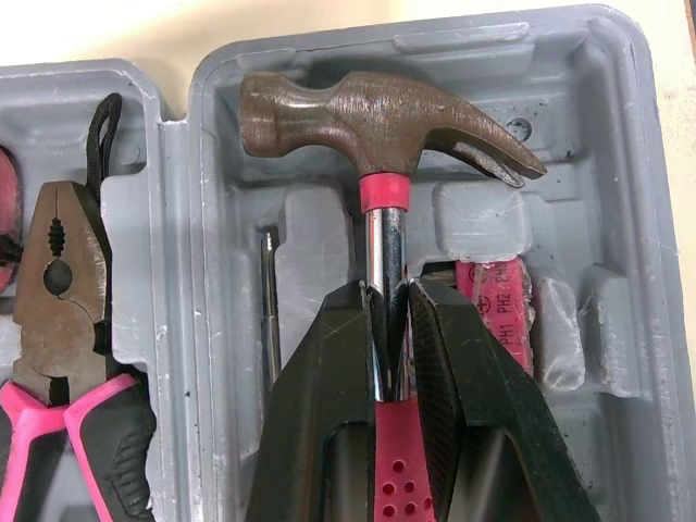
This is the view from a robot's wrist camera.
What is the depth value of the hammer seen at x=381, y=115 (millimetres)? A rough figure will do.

Approx. 103 mm

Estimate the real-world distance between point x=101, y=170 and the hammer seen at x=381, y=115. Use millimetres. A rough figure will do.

Approx. 81 mm

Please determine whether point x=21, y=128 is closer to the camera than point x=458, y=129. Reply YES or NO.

NO

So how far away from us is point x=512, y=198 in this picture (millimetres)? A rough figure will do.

Approx. 110 mm

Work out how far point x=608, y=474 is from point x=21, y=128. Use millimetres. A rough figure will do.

Approx. 194 mm

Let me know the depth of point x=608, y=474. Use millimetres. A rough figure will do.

Approx. 115 mm

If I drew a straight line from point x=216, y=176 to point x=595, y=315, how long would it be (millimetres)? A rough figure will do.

Approx. 107 mm

